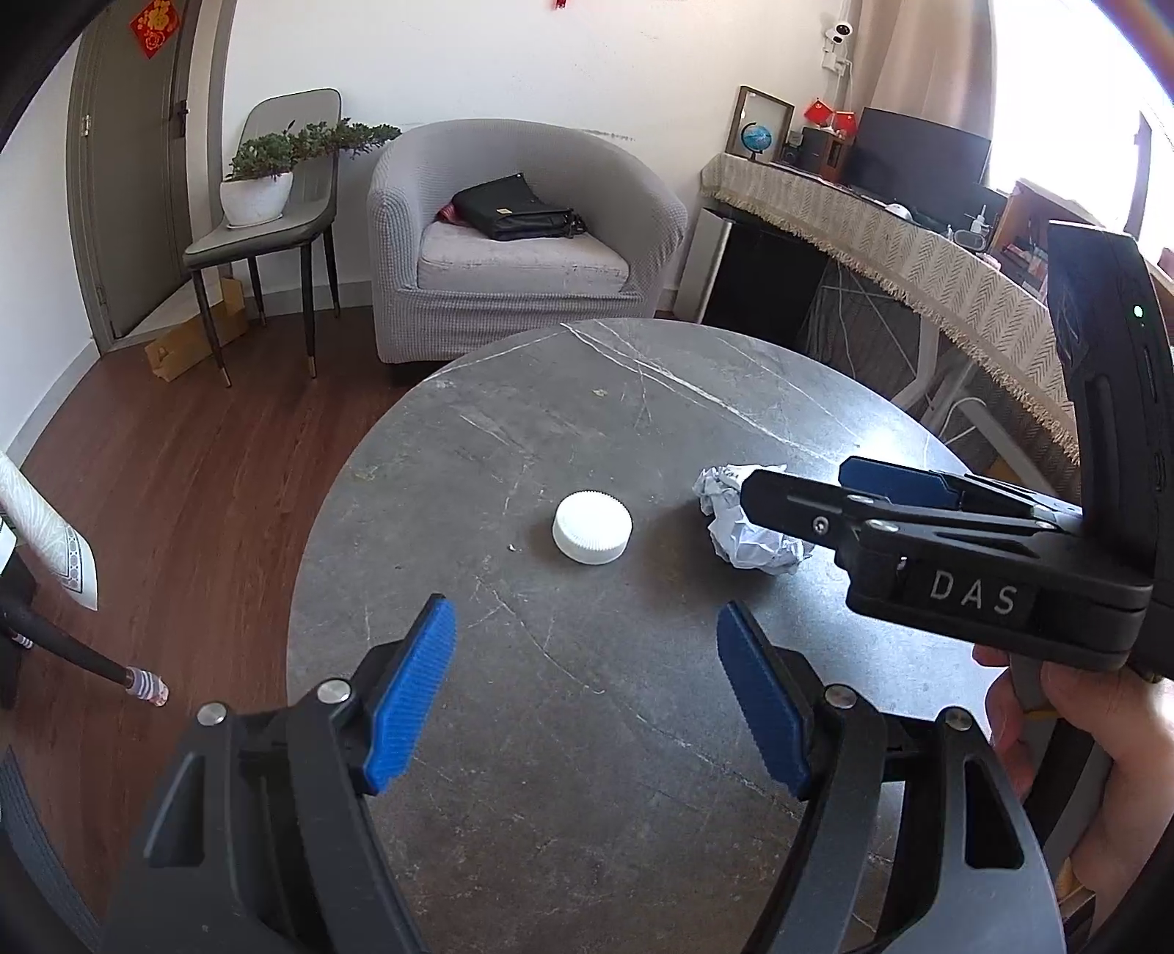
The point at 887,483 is 4.9 centimeters above the table.
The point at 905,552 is 9.0 centimeters above the table.
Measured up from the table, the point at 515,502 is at 0.0 centimeters.
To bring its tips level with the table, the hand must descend 2.8 centimeters.
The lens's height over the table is 14.4 centimeters.
